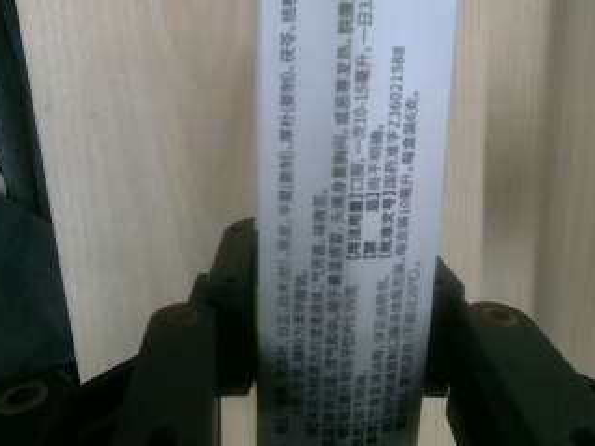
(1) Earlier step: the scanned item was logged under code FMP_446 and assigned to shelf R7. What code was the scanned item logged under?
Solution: The scanned item was logged under code FMP_446.
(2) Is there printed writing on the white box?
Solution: Yes, the box has lines of Chinese text printed on it.
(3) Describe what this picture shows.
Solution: A white box printed with Chinese text is between the black fingers of a gripper, above a pale wood-look surface.
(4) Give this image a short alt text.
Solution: White medicine box with Chinese print between black gripper fingers.
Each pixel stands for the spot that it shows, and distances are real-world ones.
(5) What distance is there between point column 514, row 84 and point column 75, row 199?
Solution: 17.1 centimeters.
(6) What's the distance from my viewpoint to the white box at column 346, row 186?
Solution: 6.5 centimeters.
